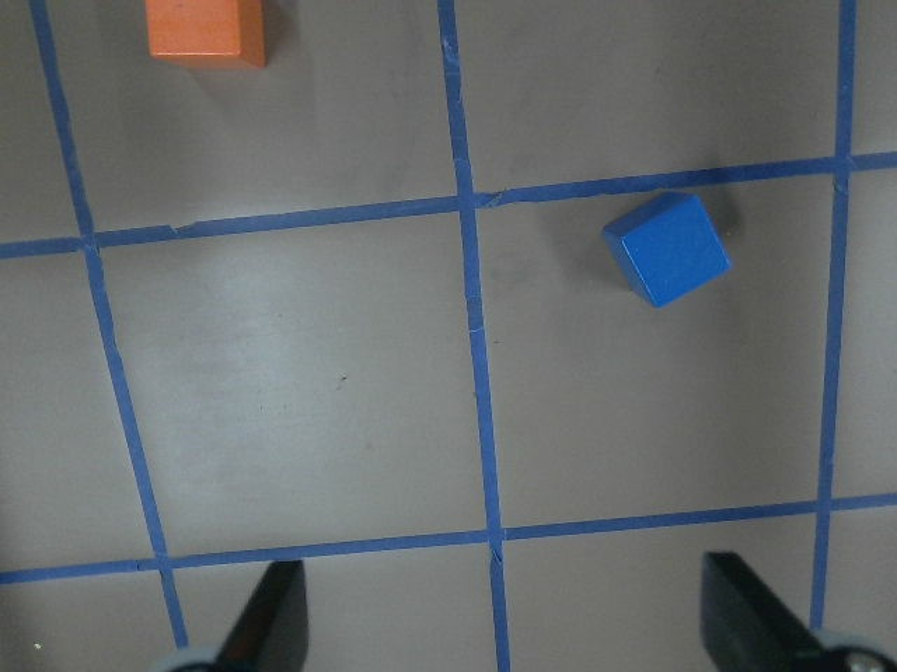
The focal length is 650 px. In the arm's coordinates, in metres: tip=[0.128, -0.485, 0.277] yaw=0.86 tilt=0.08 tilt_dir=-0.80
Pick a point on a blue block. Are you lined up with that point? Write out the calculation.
Blue block: at (667, 251)
Where the gripper would land: (472, 344)
Gap right in the picture ≈ 0.110 m
Gap up in the picture ≈ 0.063 m
Picture right, in the arm's axes = (cos(yaw), sin(yaw)) = (cos(0.86), sin(0.86)) = (0.652, 0.758)
Picture up, in the arm's axes = (-sin(yaw), cos(yaw)) = (-0.758, 0.652)
Move = gap right × picture right + gap up × picture up = 0.110 × (0.652, 0.758) + 0.063 × (-0.758, 0.652) = (0.024, 0.124) m
Goal = tip + move = (0.128, -0.485) + (0.024, 0.124) = (0.152, -0.361) m
Length of the move = √(0.024² + 0.124²) = 0.126 m
Lined up (within 0.02 m)? 0.126 ≥ 0.02, so no
